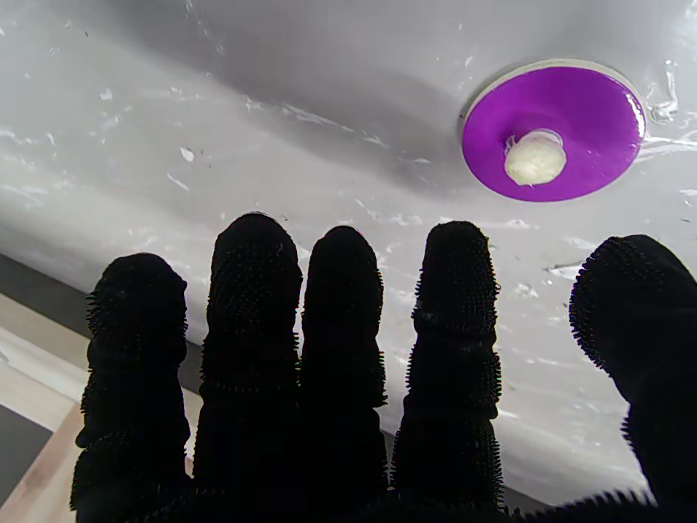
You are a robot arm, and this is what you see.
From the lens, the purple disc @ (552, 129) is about 0.11 m away.
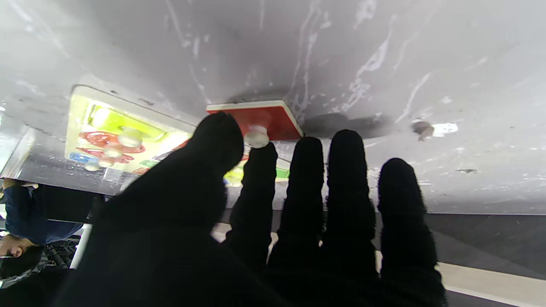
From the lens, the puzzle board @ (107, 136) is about 0.18 m away.
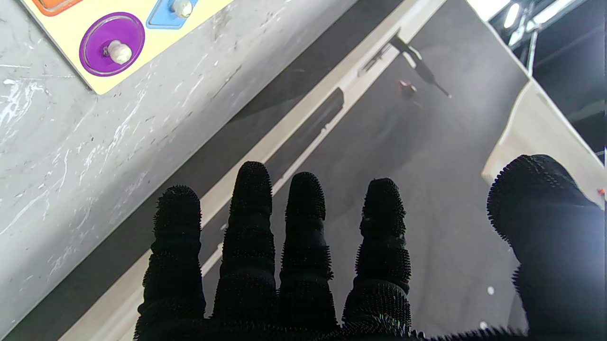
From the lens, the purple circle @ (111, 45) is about 0.17 m away.
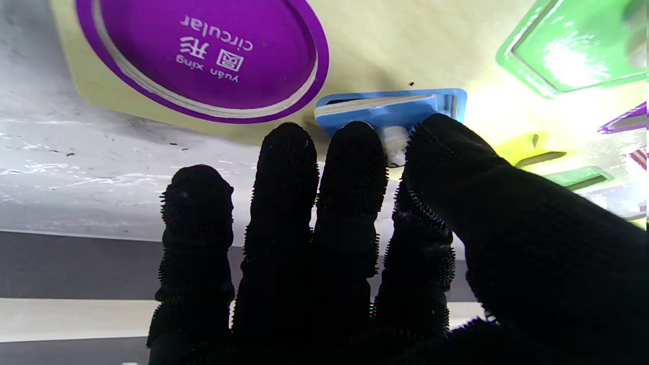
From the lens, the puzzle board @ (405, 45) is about 0.06 m away.
